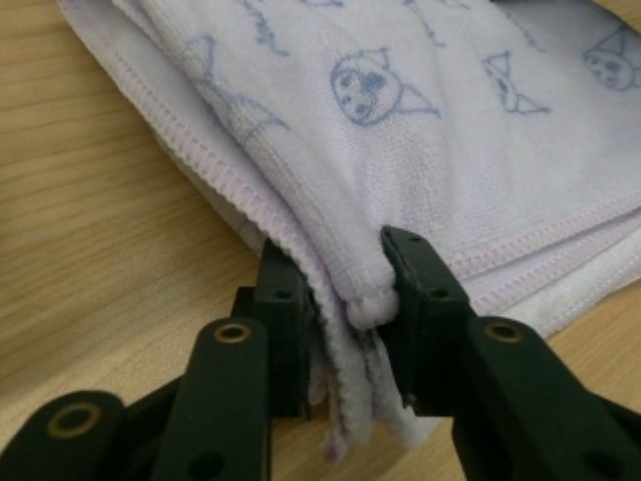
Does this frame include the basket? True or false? False.
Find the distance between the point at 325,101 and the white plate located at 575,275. No white plate visible.
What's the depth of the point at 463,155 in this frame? About 11.5 centimetres.
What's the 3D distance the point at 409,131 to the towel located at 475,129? About 2.7 centimetres.
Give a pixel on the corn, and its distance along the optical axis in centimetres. Can't see any corn.
